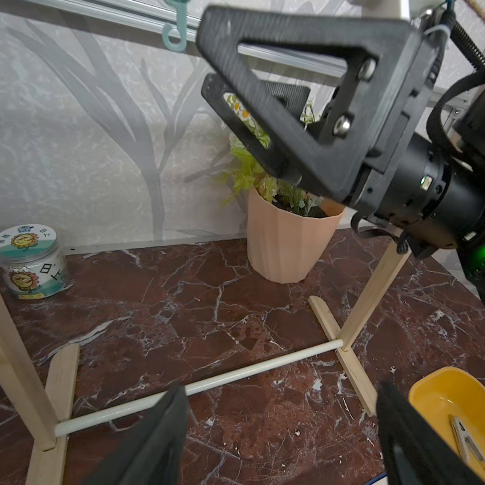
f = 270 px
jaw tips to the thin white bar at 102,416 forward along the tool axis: 139 millimeters
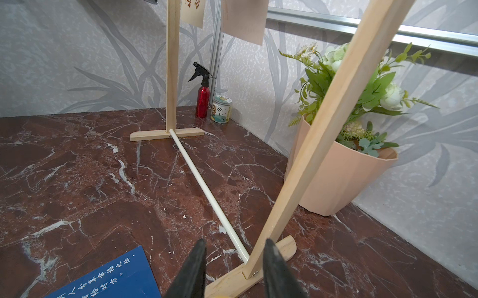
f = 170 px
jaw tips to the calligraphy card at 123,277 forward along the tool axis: 68 millimeters
